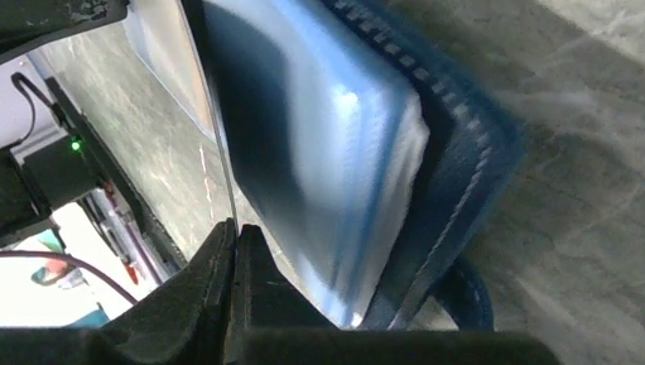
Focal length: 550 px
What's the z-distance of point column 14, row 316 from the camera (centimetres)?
310.5
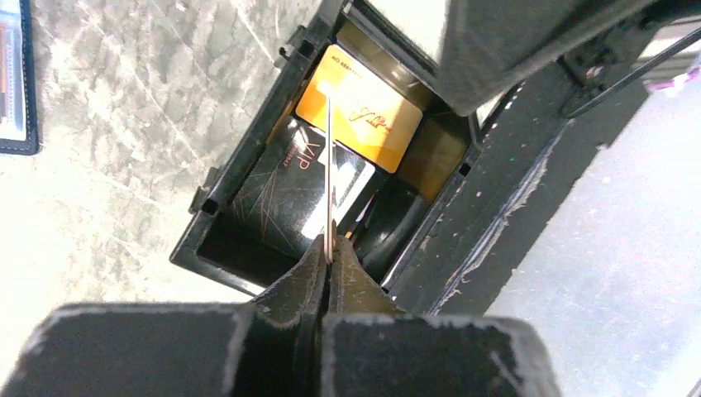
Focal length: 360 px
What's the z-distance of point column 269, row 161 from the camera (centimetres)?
23.4
